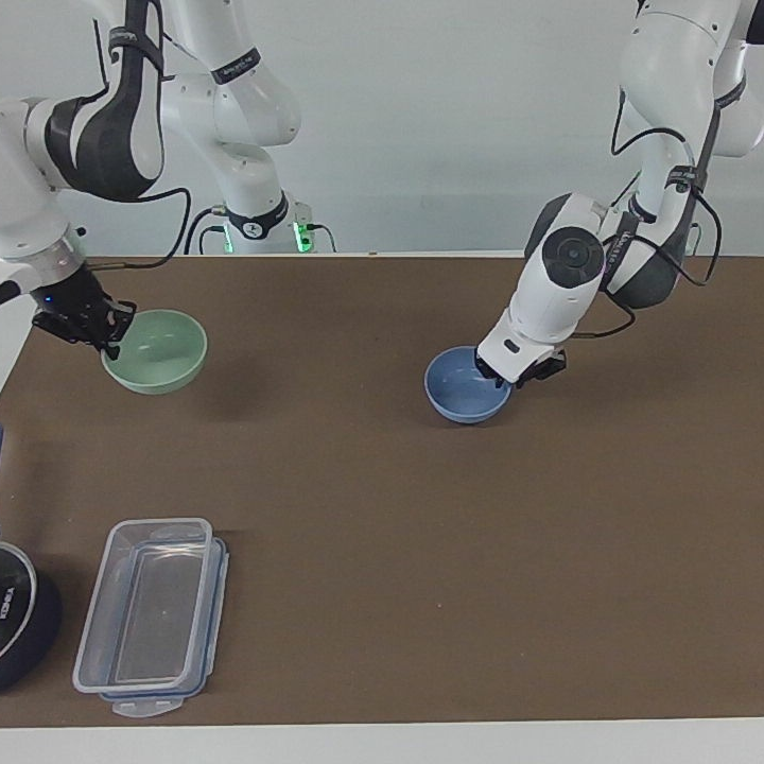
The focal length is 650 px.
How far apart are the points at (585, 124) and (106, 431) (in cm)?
136.9
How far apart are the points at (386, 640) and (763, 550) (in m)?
0.537
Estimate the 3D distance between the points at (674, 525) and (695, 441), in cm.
15.0
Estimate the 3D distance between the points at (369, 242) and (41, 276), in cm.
136.3
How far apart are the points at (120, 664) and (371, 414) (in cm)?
47.2
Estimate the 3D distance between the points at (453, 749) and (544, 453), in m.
0.424
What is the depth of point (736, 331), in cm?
114.9
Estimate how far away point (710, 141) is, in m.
0.758
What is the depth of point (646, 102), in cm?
76.9
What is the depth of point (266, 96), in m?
1.073
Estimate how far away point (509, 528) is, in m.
0.931
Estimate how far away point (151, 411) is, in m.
1.033
